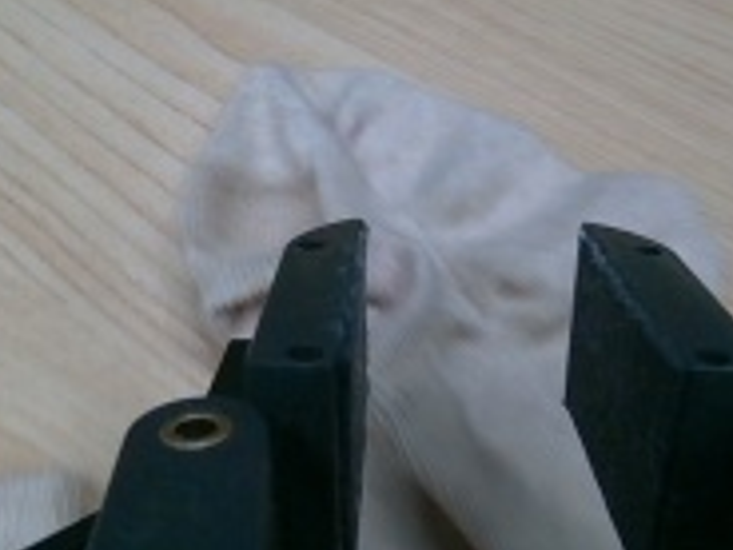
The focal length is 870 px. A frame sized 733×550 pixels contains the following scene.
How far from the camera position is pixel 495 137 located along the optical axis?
17.9 centimetres

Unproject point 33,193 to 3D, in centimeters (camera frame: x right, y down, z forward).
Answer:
(-6.6, -1.6, 17.5)

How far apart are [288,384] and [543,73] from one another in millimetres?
136

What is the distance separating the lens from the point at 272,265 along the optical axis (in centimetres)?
16.1

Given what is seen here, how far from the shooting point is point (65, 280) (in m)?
0.163

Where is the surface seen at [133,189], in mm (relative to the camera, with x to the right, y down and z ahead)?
(-46, -17, 175)

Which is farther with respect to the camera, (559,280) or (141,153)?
(141,153)

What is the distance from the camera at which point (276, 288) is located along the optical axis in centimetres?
8.9

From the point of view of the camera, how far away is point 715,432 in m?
0.072

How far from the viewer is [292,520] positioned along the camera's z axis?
78 mm

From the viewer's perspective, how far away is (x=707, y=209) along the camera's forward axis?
16.8 centimetres

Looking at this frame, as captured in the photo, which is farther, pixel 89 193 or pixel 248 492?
pixel 89 193

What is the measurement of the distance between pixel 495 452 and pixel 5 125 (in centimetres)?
12.2

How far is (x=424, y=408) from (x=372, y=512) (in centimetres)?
2.0

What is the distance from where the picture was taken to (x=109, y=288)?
0.162 metres

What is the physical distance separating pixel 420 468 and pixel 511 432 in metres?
0.017

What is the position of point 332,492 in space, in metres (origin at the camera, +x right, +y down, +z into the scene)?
(-0.003, 0.019, 0.077)

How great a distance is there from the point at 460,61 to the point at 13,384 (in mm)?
113

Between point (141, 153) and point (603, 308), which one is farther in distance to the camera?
point (141, 153)

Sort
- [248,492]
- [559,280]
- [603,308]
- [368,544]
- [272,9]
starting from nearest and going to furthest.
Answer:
[248,492], [603,308], [368,544], [559,280], [272,9]

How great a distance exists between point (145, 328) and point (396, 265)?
0.047 m

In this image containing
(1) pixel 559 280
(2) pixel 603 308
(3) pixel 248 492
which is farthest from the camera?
(1) pixel 559 280

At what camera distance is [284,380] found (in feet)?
0.243
